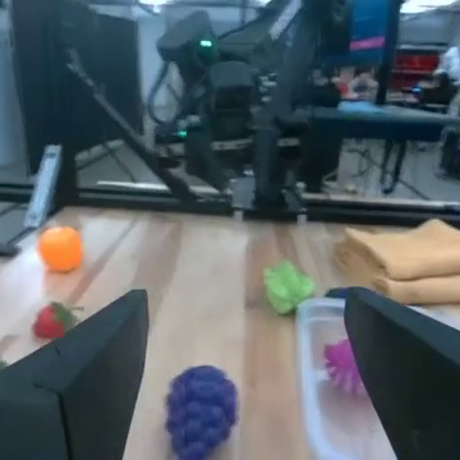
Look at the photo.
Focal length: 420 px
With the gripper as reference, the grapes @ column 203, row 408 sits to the left.
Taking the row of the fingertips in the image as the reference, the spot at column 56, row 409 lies below it.
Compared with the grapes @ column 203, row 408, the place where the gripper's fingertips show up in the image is higher.
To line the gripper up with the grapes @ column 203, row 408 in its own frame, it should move 0.014 m left and 0.139 m down.
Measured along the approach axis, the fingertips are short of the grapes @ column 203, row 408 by 0.110 m.
